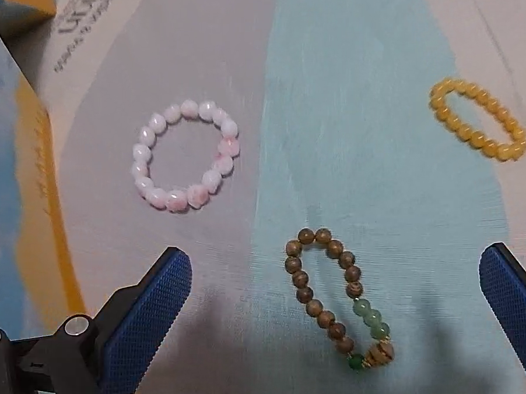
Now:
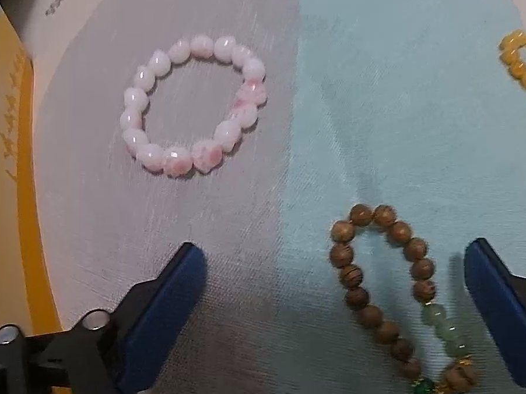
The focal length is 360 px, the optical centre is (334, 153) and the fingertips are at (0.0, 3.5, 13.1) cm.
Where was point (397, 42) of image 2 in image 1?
[342, 98]
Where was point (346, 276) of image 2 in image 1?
[296, 279]
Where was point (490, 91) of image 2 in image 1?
[416, 134]
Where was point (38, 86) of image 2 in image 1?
[56, 135]
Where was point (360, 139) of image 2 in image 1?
[308, 180]
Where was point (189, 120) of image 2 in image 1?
[183, 169]
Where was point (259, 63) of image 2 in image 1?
[233, 123]
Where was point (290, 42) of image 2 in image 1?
[257, 104]
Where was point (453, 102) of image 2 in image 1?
[384, 146]
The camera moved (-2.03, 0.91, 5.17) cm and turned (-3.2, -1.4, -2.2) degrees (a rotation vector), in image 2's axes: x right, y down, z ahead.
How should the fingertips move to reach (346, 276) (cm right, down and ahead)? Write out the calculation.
Match in image 1: (296, 279)
Lens distortion: too large to triangulate
Depth by eye ≈ 11.4 cm
Right of the camera ≈ 0.4 cm
Down from the camera ≈ 4.1 cm
Offset = (right, down, depth) - fingertips = (0.4, 4.1, 11.4) - (0.0, 3.5, 13.1) = (0.4, 0.6, -1.7) cm
If I closed now, would that point be between the fingertips? yes
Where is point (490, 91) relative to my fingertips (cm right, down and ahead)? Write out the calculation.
Match in image 1: (416, 134)
Lens distortion: too large to triangulate
Depth by eye ≈ 16.3 cm
Right of the camera ≈ 7.6 cm
Down from the camera ≈ -3.1 cm
Offset = (right, down, depth) - fingertips = (7.6, -3.1, 16.3) - (0.0, 3.5, 13.1) = (7.6, -6.6, 3.2) cm
If I closed now, would that point be between the fingertips? no
